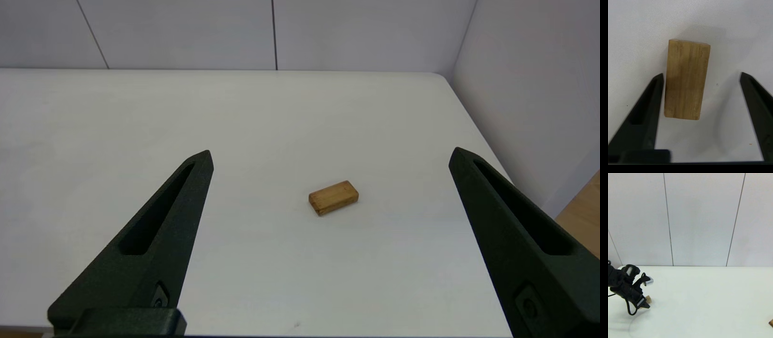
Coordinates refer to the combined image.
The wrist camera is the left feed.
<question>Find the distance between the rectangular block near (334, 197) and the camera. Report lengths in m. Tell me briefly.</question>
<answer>Seen from the camera, the rectangular block near (334, 197) lies at a depth of 0.399 m.</answer>
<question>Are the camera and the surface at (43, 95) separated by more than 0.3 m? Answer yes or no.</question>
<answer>Yes.</answer>
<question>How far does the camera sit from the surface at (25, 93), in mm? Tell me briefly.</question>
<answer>The depth of the surface at (25, 93) is 674 mm.</answer>
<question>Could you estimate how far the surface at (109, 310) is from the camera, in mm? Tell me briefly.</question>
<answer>The estimated depth of the surface at (109, 310) from the camera is 62 mm.</answer>
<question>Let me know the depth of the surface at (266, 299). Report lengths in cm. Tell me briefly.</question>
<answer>Relative to the camera, the surface at (266, 299) sits at a depth of 31.3 cm.</answer>
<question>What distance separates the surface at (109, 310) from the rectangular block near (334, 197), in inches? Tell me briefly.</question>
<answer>The distance of the surface at (109, 310) from the rectangular block near (334, 197) is about 13.7 in.</answer>
